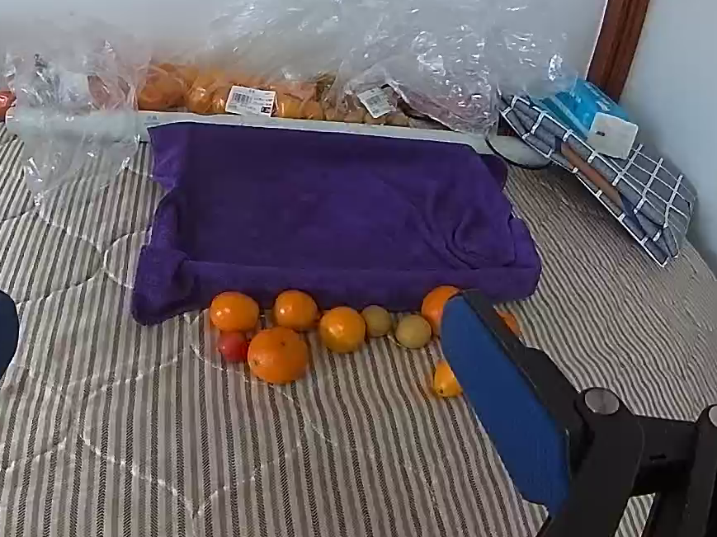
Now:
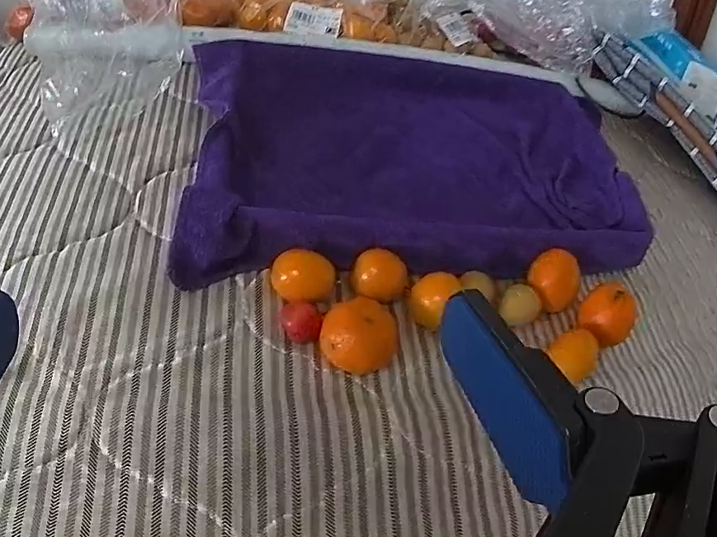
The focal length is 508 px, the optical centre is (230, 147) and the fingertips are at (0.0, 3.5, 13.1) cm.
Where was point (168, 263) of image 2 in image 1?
[131, 305]
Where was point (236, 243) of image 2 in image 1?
[182, 290]
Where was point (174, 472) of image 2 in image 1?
[140, 457]
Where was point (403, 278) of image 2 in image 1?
[314, 312]
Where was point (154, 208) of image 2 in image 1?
[119, 263]
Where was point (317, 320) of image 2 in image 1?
[245, 345]
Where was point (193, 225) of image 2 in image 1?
[148, 276]
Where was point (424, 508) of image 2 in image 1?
[333, 484]
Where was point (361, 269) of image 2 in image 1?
[280, 306]
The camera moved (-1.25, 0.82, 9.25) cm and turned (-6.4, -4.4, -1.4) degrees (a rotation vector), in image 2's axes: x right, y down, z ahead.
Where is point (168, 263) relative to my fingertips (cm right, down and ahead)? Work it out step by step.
Same point in image 1: (131, 305)
Lens distortion: too large to triangulate
Depth by eye ~ 27.5 cm
Right of the camera = (x - centre x) * depth / focal length = (168 - 230) * 27.5 / 508 = -3.4 cm
Down from the camera = (y - centre y) * depth / focal length = (263 - 147) * 27.5 / 508 = 6.3 cm
From the fingertips = (right, down, depth) - fingertips = (-3.4, 6.3, 27.5) - (0.0, 3.5, 13.1) = (-3.4, 2.8, 14.4) cm
Between the fingers? no
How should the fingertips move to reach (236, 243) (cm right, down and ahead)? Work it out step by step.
Same point in image 1: (182, 290)
Lens distortion: too large to triangulate
Depth by eye ~ 28.5 cm
Right of the camera = (x - centre x) * depth / focal length = (236 - 230) * 28.5 / 508 = 0.3 cm
Down from the camera = (y - centre y) * depth / focal length = (243 - 147) * 28.5 / 508 = 5.4 cm
From the fingertips = (right, down, depth) - fingertips = (0.3, 5.4, 28.5) - (0.0, 3.5, 13.1) = (0.3, 1.9, 15.4) cm
Between the fingers? no
